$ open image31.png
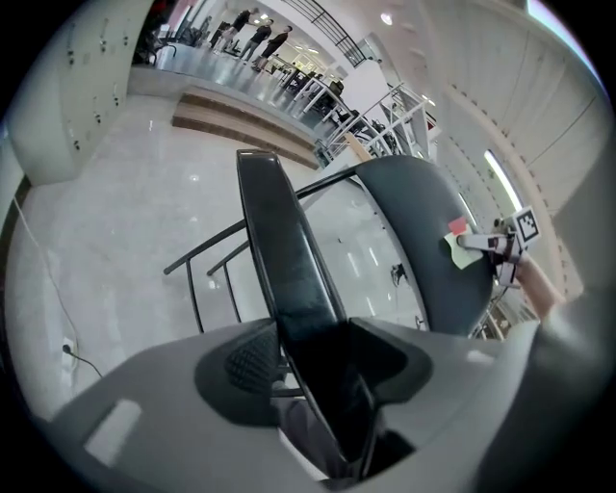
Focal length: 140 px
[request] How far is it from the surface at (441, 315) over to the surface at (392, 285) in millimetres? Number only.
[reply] 2176
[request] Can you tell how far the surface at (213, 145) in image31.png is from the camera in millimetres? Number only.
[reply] 918
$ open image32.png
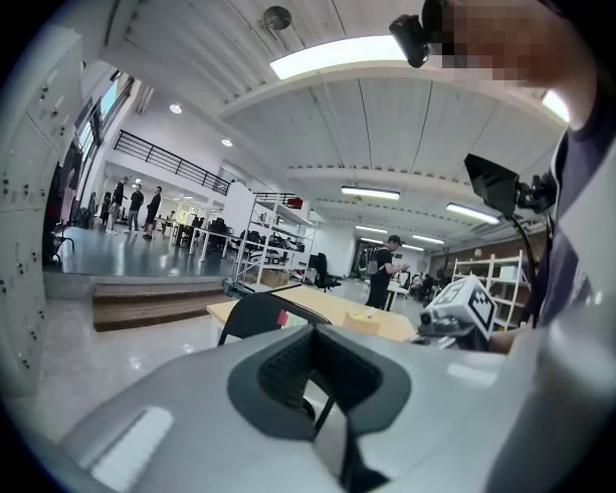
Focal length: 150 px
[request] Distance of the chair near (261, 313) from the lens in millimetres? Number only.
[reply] 458
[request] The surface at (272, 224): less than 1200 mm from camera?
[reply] Nope.
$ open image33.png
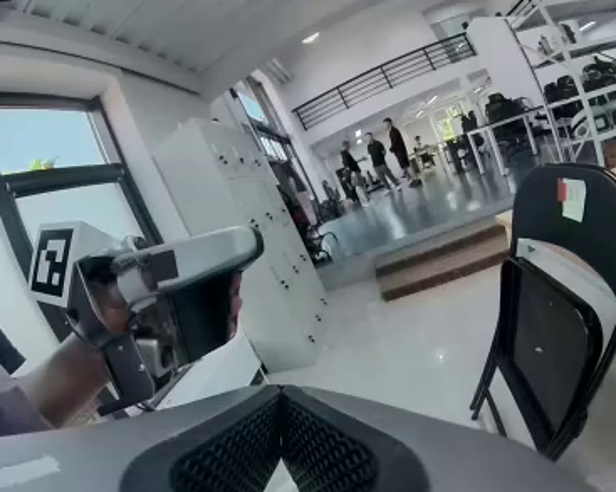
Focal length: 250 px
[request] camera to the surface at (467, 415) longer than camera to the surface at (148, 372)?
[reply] Yep.
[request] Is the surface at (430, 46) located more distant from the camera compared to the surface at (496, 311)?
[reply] Yep.
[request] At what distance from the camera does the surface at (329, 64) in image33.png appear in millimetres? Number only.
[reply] 6045
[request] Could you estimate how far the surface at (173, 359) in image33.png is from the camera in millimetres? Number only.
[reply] 180
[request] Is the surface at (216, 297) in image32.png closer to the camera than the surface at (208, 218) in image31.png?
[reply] Nope.
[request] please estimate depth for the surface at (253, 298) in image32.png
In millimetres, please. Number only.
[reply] 487
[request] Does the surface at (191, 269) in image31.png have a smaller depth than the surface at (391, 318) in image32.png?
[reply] Yep.
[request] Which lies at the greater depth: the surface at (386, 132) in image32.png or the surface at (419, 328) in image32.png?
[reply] surface at (386, 132) in image32.png
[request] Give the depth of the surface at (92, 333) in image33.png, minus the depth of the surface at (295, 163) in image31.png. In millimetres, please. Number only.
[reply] -1520
